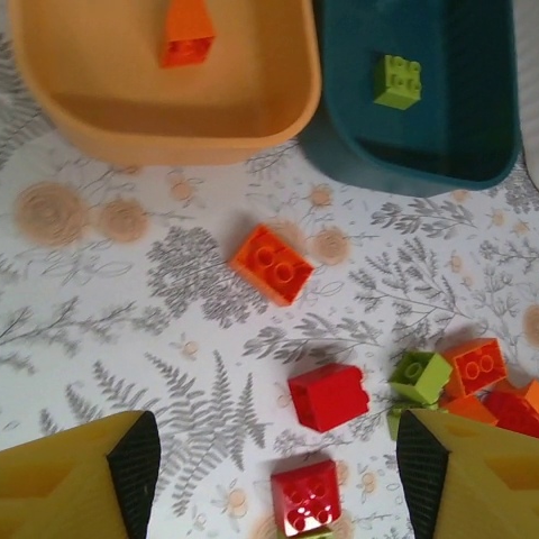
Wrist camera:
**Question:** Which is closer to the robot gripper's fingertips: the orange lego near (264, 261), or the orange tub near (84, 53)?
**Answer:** The orange lego

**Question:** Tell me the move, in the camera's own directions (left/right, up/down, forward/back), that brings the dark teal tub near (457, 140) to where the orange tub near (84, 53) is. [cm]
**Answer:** Left 27.4 cm, up 2.9 cm and back 8.9 cm

